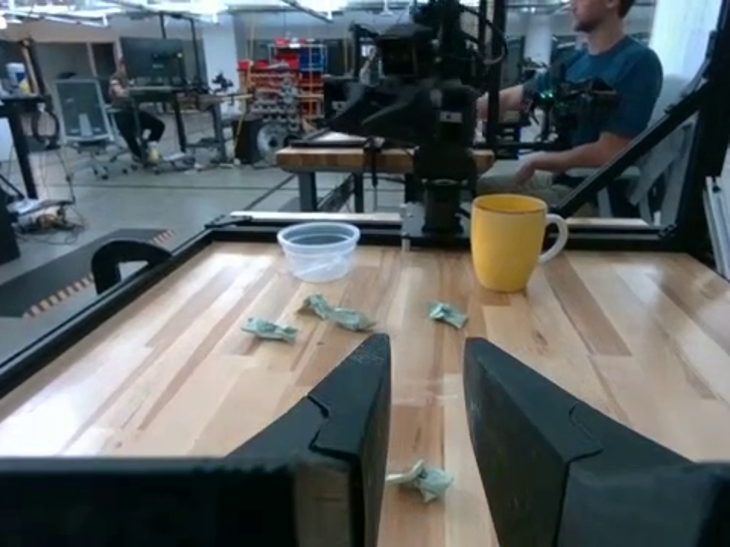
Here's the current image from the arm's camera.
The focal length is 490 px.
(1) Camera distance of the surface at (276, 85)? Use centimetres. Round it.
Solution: It's 428 cm away.
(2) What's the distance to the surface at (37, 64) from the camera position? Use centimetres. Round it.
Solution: I'd say 374 cm.
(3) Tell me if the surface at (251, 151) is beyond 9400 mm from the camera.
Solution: No.
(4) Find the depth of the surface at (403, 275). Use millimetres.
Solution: The camera is 640 mm from the surface at (403, 275).
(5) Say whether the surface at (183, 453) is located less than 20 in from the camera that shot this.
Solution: Yes.
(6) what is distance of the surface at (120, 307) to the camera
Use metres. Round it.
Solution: About 0.57 m.
